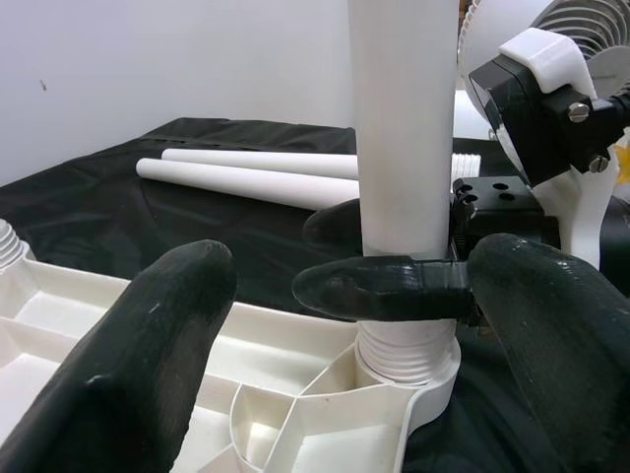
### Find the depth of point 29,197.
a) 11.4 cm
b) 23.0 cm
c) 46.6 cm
c

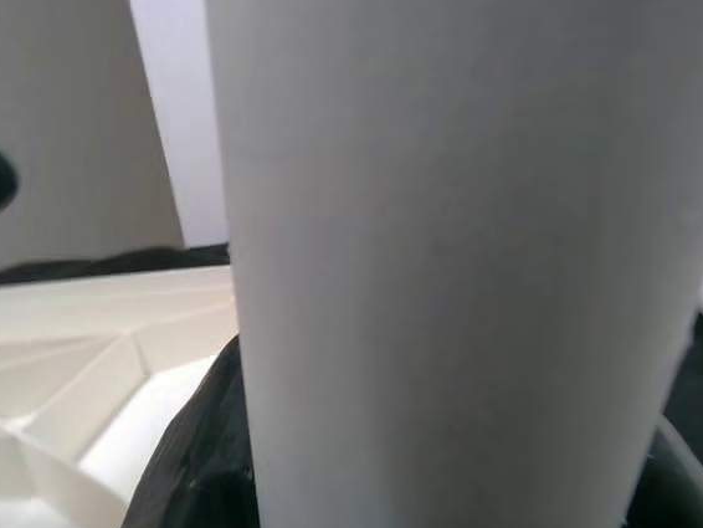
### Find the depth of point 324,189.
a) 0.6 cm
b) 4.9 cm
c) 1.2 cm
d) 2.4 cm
b

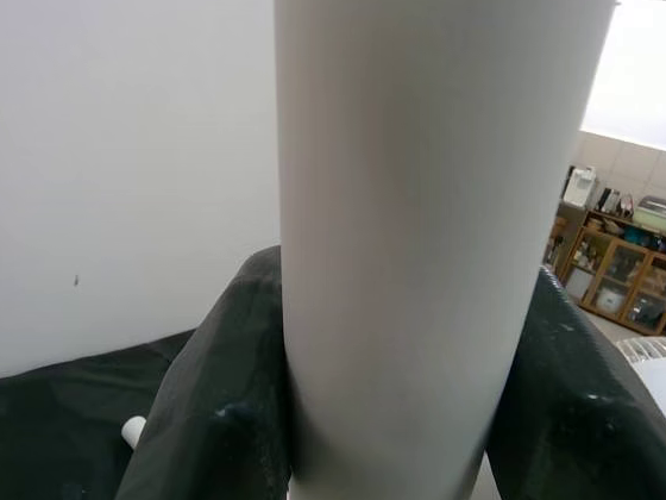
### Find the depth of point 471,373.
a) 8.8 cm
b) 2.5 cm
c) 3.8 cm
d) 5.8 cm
d

